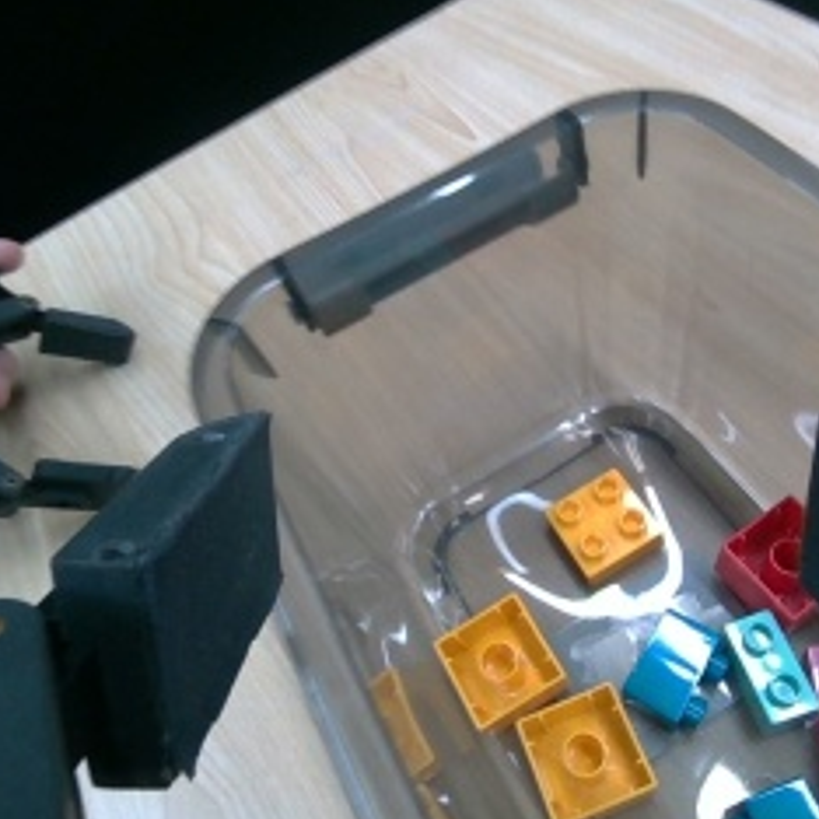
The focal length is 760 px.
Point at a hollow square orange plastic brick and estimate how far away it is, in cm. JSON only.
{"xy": [498, 659], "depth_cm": 24.6}
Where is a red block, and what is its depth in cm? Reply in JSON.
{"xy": [754, 561], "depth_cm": 25.3}
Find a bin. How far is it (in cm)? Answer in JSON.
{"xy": [617, 302], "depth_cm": 27.3}
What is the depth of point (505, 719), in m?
0.234
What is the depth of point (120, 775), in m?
0.069
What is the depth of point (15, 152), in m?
0.575
